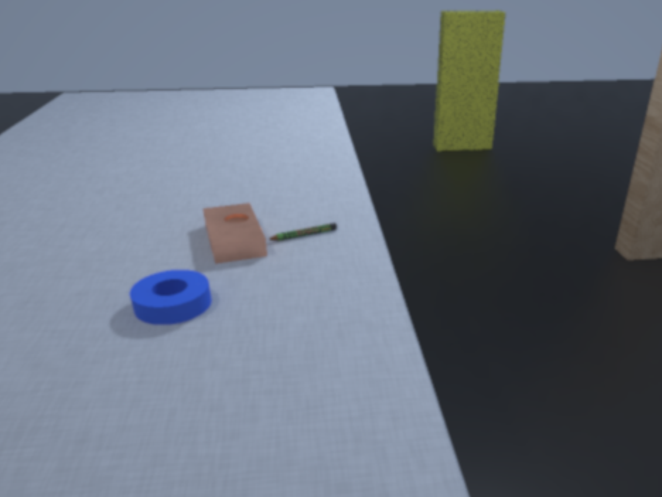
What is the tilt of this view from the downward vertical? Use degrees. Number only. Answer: 64
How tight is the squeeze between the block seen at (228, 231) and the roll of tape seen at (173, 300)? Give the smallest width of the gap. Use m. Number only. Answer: 0.05
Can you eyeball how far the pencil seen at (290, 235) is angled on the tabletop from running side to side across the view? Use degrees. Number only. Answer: 23
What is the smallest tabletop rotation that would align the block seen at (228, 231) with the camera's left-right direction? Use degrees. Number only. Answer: 75
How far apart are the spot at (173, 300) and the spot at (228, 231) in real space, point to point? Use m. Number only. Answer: 0.14
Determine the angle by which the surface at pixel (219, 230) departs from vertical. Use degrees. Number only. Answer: 89
